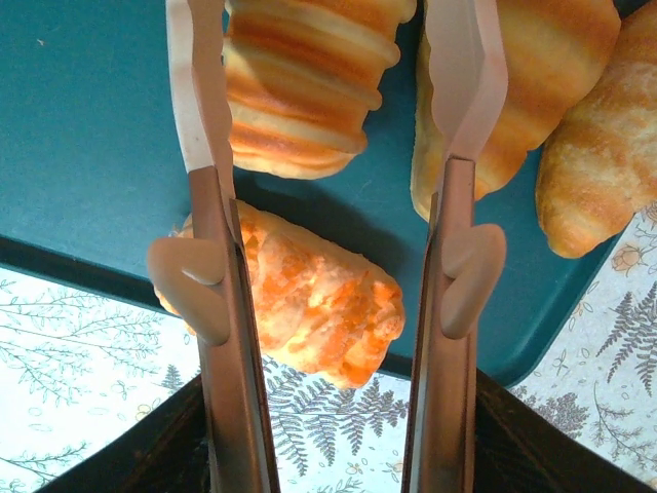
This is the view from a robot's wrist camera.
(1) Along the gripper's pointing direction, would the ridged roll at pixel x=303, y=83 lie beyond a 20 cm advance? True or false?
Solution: false
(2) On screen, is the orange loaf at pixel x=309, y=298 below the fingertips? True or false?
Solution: false
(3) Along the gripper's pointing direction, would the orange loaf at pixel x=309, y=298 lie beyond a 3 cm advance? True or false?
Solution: true
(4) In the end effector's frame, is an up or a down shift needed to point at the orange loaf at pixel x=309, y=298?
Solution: down
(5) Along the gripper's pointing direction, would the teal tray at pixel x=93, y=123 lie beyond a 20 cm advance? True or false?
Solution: false
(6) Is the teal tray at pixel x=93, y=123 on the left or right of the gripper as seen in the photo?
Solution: left
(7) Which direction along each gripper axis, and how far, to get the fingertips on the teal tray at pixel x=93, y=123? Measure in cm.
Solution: 10.4 to the left, 4.4 up and 10.5 forward
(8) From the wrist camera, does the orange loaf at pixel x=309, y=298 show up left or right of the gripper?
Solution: left
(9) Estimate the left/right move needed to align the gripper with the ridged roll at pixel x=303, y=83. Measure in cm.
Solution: 1.2 to the left
